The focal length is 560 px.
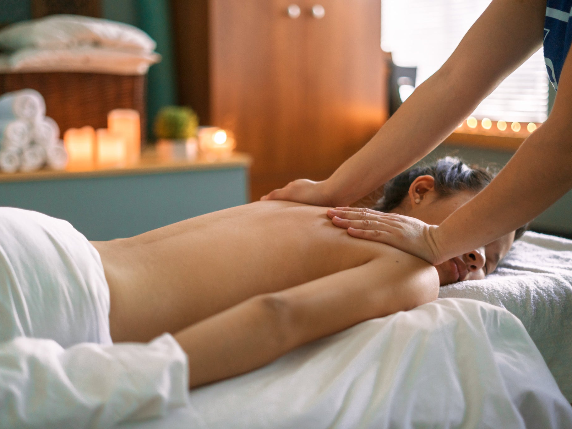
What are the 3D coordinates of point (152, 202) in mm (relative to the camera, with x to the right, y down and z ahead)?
(-593, -52, 2467)

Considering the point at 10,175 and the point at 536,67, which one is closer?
the point at 10,175

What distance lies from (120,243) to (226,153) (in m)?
1.72

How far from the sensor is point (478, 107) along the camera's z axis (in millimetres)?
3134

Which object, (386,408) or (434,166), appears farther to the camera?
(434,166)

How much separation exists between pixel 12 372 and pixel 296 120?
2.58 metres

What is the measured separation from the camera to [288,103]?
305 centimetres

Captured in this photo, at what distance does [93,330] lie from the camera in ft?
2.76

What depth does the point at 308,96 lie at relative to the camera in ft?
10.2

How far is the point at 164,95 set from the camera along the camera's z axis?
125 inches

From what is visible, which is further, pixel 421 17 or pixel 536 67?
pixel 421 17

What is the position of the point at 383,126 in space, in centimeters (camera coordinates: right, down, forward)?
(22, -20, 126)

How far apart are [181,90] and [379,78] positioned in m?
1.16

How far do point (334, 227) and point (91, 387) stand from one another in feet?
1.91

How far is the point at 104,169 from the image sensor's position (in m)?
2.33

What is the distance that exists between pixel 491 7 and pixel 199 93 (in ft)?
6.80

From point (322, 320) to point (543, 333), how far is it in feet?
1.82

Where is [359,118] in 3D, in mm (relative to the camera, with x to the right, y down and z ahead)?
(429, -563, 3264)

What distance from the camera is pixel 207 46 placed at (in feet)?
9.24

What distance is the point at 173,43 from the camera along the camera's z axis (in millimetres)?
3120

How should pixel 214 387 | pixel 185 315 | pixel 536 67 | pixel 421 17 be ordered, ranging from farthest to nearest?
pixel 421 17, pixel 536 67, pixel 185 315, pixel 214 387

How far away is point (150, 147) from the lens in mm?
3093

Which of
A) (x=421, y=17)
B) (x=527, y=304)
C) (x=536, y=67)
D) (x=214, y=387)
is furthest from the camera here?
(x=421, y=17)
